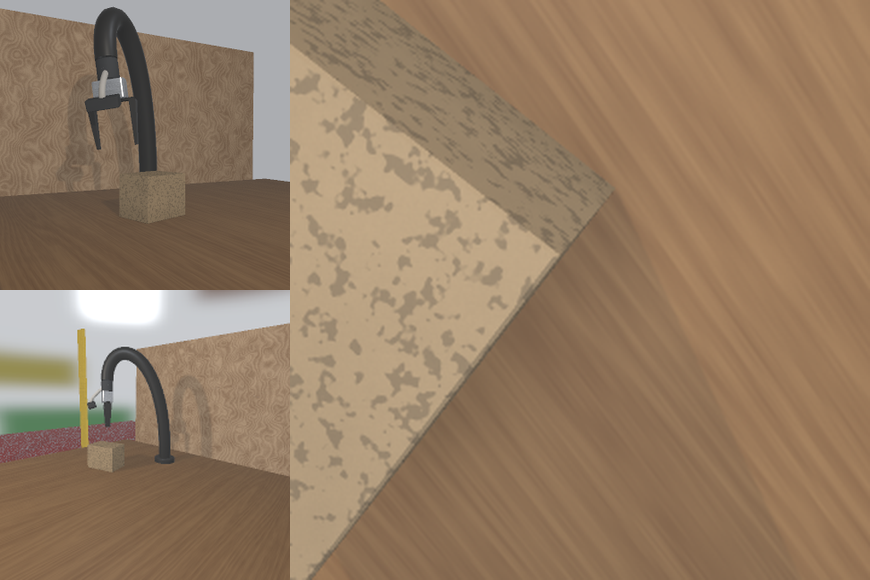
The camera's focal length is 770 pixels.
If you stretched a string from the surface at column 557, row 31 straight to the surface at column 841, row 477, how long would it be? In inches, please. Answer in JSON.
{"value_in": 6.3}
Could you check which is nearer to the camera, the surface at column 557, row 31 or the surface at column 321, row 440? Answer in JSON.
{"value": "surface at column 321, row 440"}
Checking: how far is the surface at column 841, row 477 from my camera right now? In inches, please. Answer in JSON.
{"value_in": 9.5}
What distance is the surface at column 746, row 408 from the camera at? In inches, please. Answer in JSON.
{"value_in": 9.4}
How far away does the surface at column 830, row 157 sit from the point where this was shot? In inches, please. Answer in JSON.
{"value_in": 8.6}
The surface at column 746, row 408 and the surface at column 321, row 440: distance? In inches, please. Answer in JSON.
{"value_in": 5.3}
